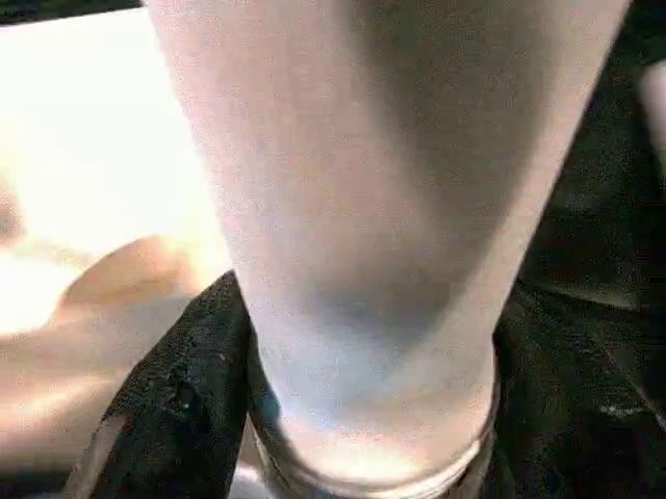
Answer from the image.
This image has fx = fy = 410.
Between the leg located at (365, 209) and point (517, 343), the object deeper in the scene is point (517, 343).
